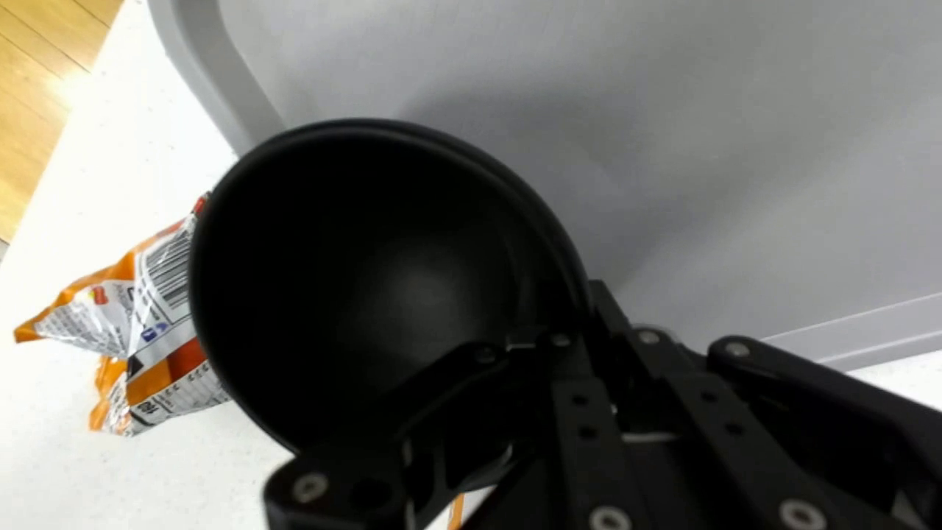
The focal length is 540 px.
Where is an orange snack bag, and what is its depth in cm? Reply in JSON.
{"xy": [163, 316], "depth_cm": 24.8}
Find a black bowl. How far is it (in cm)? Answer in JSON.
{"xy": [353, 258], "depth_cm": 20.1}
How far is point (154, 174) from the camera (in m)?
0.26
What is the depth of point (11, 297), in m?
0.31
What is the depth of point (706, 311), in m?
0.27
